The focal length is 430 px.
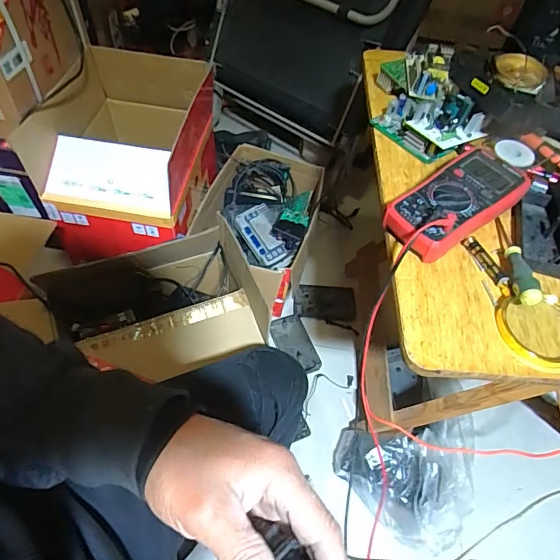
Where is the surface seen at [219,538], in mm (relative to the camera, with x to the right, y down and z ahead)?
(-32, 135, 225)

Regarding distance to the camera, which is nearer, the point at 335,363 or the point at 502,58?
the point at 502,58

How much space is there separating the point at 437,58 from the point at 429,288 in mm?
405

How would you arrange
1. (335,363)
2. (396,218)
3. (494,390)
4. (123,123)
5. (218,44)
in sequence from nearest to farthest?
(396,218), (494,390), (335,363), (123,123), (218,44)

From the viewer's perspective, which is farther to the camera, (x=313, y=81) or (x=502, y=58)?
(x=313, y=81)

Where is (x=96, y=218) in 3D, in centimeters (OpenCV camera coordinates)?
(-39.4, -13.3, 93.0)

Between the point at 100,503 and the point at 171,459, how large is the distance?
0.263 meters

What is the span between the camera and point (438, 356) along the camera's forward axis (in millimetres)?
449

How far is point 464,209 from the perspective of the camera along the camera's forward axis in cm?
51.6

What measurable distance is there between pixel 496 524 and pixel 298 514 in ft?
2.637

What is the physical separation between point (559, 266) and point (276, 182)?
0.783 meters

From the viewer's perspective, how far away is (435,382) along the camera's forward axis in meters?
0.919

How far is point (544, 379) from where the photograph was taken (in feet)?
1.453

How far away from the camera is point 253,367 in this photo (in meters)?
0.591

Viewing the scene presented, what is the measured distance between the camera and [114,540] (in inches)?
16.99

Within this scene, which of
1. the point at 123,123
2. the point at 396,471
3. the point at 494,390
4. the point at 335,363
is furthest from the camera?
the point at 123,123

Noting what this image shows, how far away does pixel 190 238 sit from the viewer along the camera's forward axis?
0.731 metres

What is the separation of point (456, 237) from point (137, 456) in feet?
1.382

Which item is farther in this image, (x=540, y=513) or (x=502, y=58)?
(x=540, y=513)

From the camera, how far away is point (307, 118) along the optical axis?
118.2 centimetres

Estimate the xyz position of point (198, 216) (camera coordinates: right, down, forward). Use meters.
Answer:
(-0.203, -0.159, 1.078)

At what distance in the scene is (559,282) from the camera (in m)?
0.517

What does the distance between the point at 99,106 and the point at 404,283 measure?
3.118ft
